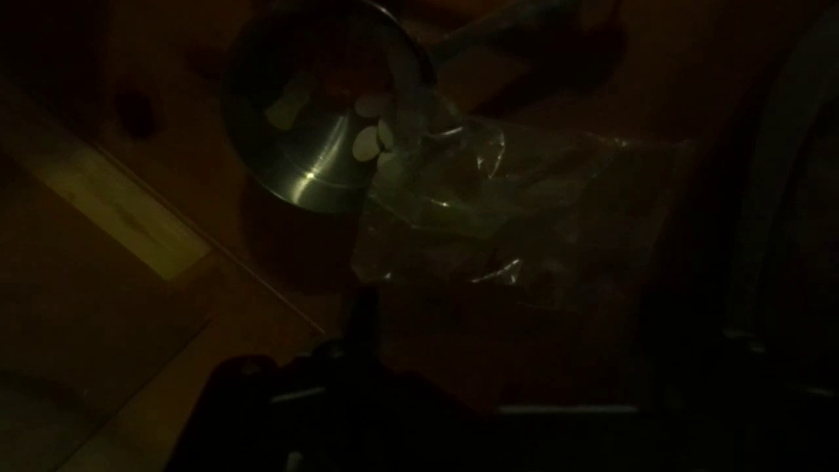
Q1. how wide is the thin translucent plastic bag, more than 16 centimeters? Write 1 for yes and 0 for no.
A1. 0

